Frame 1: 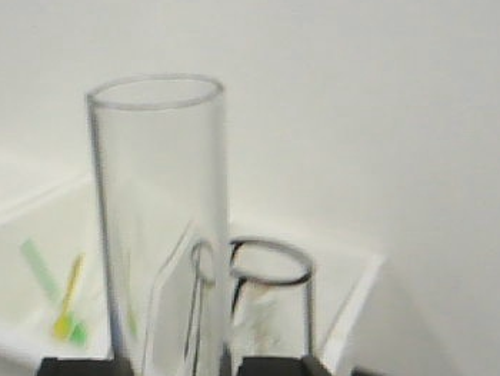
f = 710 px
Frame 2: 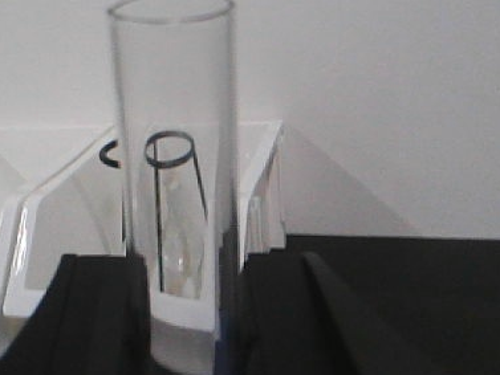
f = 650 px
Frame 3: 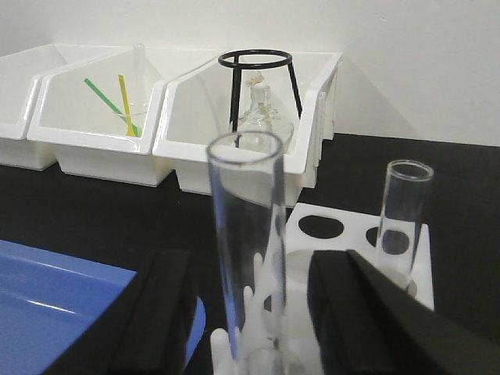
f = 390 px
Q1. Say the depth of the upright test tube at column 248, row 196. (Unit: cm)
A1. ~10.0cm

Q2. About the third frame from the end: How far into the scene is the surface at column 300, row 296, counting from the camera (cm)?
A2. ~57.1cm

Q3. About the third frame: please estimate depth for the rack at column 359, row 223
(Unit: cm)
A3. ~20.2cm

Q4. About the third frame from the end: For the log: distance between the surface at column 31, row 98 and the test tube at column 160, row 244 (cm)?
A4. ~66.7cm

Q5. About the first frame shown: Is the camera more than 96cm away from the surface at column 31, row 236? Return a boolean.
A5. false

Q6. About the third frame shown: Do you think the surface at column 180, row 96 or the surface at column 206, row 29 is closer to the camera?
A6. the surface at column 180, row 96

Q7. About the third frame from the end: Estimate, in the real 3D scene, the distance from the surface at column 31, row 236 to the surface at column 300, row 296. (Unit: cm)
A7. ~24.9cm

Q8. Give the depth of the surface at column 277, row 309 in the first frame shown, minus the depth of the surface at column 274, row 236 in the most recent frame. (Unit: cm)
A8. 45.3cm

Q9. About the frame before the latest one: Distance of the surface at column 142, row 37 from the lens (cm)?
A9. ~9.8cm

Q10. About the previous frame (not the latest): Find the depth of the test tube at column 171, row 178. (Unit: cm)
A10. ~10.8cm

